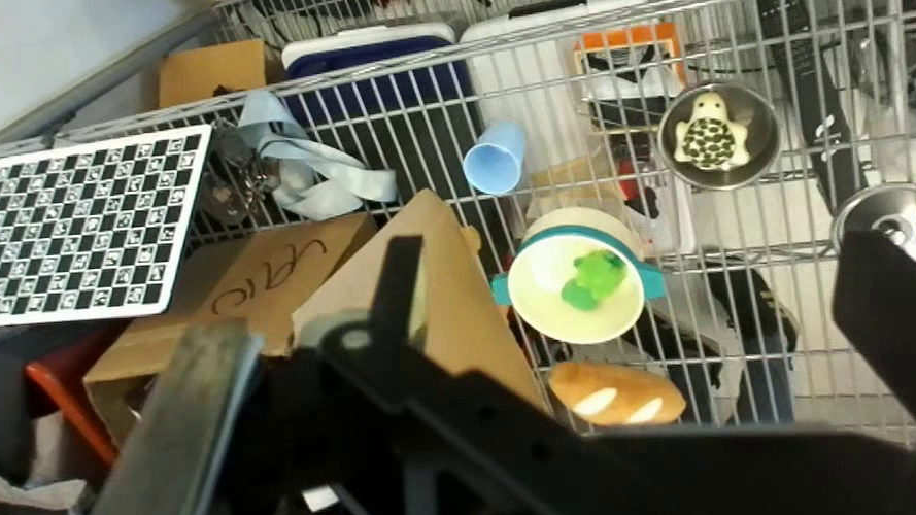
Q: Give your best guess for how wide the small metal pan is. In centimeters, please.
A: around 9.3 centimetres
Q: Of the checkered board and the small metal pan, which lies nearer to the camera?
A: the small metal pan
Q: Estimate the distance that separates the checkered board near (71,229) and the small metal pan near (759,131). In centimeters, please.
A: around 67.8 centimetres
